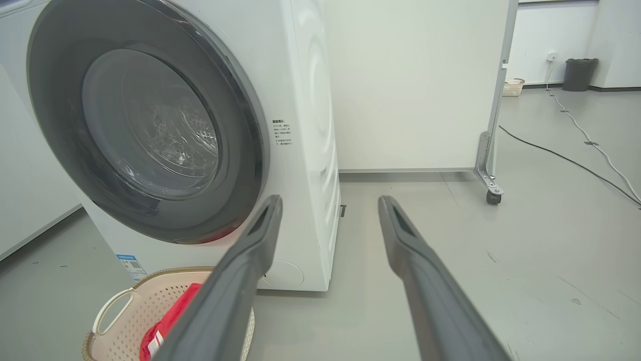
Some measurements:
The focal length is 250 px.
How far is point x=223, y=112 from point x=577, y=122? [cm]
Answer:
About 194.9 cm, straight-line.
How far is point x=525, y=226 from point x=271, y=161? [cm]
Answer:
About 81.4 cm, straight-line.
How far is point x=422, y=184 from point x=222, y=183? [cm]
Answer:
About 90.8 cm, straight-line.
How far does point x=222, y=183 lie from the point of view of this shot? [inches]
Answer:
About 19.3 in.
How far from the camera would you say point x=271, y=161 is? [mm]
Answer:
Its depth is about 470 mm.
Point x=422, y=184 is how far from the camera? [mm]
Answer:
Close to 1109 mm.
